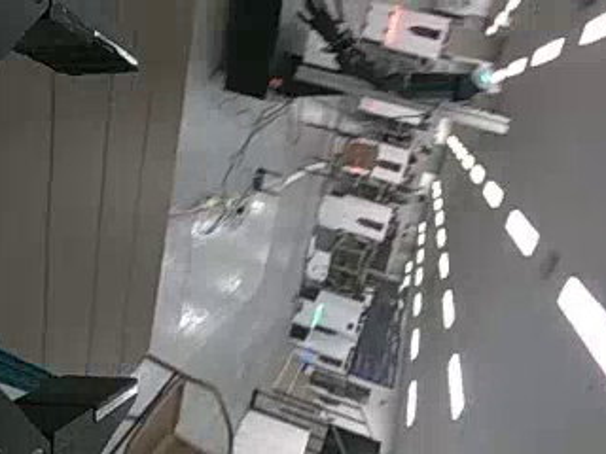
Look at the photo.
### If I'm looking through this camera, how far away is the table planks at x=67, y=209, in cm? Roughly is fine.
55 cm.

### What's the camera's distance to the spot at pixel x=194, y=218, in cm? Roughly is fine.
It's roughly 260 cm from the lens.

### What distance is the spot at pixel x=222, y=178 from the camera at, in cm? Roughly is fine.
280 cm.

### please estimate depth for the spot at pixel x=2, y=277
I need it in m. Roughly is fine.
It's 0.50 m away.

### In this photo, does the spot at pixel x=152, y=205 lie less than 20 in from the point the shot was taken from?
Nope

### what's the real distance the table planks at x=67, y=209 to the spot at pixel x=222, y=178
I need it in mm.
~2278 mm

